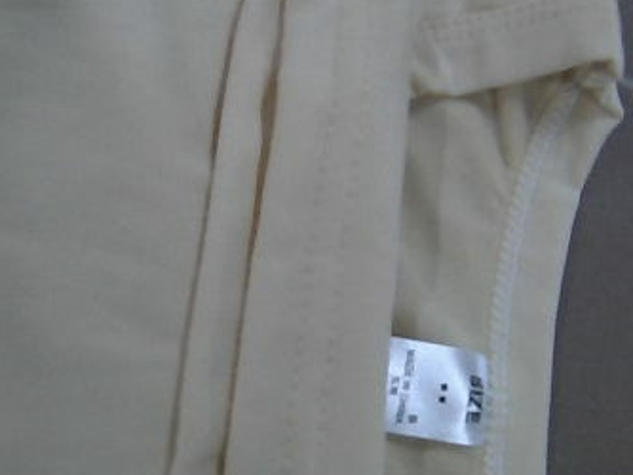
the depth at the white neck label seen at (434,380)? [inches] Approximately 7.5 inches
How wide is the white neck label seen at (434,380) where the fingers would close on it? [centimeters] Approximately 2.3 centimeters
